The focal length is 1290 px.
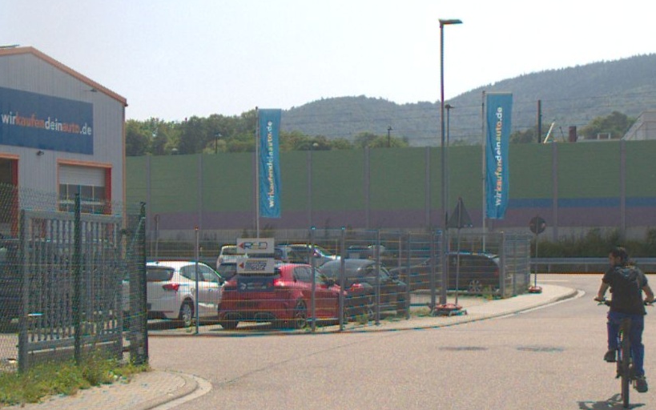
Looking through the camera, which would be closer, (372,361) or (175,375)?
(175,375)

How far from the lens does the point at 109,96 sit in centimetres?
5544

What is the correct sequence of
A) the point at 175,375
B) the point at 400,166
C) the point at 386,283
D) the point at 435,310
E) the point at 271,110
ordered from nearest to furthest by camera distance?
the point at 175,375
the point at 386,283
the point at 435,310
the point at 271,110
the point at 400,166

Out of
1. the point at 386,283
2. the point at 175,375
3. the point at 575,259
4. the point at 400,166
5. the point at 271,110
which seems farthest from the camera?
the point at 400,166

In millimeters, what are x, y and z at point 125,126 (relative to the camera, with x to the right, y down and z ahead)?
(-8892, -3270, 56654)

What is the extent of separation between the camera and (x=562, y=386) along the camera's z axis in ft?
49.9

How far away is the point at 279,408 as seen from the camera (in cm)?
1256

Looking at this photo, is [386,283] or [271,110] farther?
[271,110]

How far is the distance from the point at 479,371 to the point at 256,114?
46.6 m

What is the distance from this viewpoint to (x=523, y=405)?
1328 cm

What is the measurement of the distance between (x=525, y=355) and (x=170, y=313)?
11.2m

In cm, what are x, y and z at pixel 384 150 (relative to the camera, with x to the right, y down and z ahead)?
(332, -314, 7779)

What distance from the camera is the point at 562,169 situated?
242ft

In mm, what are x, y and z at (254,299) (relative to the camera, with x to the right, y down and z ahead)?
(-1593, 1944, 27817)

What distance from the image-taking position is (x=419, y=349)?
2041 cm

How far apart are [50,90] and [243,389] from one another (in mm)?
38589

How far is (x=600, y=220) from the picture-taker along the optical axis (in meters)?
73.1

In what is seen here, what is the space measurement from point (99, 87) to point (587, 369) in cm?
4023

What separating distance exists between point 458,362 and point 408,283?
14.4 meters

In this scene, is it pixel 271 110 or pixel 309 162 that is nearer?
pixel 271 110

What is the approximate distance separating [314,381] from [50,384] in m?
3.37

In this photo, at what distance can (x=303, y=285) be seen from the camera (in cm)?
2788

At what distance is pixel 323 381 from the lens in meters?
15.4
